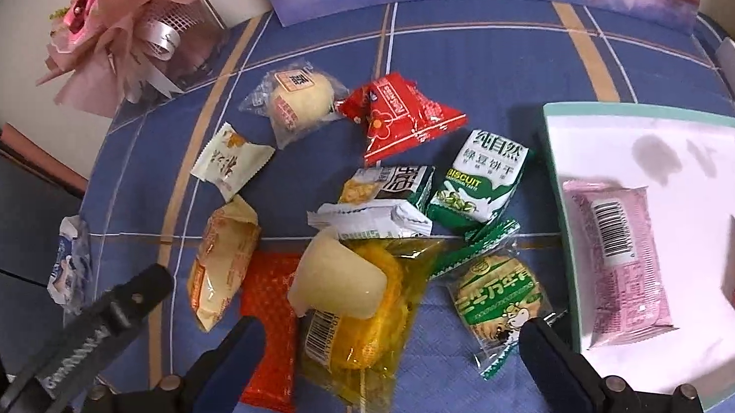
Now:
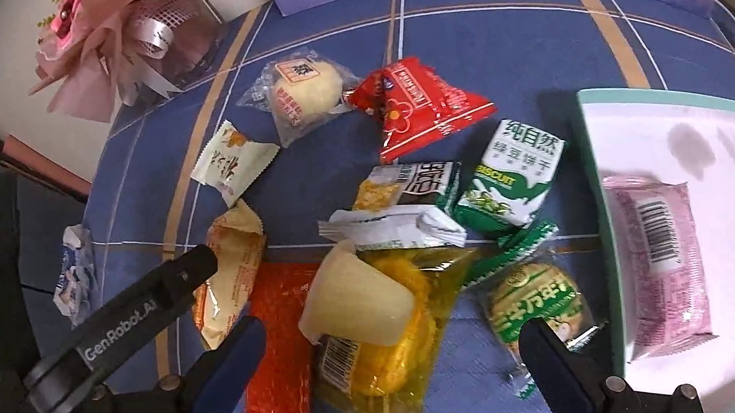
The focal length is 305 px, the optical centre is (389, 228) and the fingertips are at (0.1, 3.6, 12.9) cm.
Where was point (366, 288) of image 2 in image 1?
[346, 271]
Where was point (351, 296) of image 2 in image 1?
[332, 274]
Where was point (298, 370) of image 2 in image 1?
[283, 350]
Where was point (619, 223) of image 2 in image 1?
[577, 222]
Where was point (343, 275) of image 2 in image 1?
[327, 258]
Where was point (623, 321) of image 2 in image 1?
[578, 309]
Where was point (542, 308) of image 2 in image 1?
[503, 294]
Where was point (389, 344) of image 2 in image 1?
[365, 318]
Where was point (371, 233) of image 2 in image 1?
[352, 223]
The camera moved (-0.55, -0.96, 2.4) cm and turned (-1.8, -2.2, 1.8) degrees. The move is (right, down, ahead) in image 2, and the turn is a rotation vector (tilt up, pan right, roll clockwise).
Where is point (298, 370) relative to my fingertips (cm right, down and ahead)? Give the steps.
In image 1: (283, 350)
Lens distortion: too large to triangulate
Estimated depth ≈ 17.3 cm
Right of the camera ≈ -5.8 cm
Down from the camera ≈ 9.1 cm
Offset = (right, down, depth) - fingertips = (-5.8, 9.1, 17.3) - (0.1, 3.6, 12.9) = (-5.9, 5.5, 4.4) cm
If I closed now, would that point be between the fingertips? no
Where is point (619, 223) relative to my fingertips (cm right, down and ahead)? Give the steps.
In image 1: (577, 222)
Lens distortion: too large to triangulate
Estimated depth ≈ 13.1 cm
Right of the camera ≈ 12.5 cm
Down from the camera ≈ -0.3 cm
Offset = (right, down, depth) - fingertips = (12.5, -0.3, 13.1) - (0.1, 3.6, 12.9) = (12.4, -3.9, 0.2) cm
If I closed now, would that point be between the fingertips? no
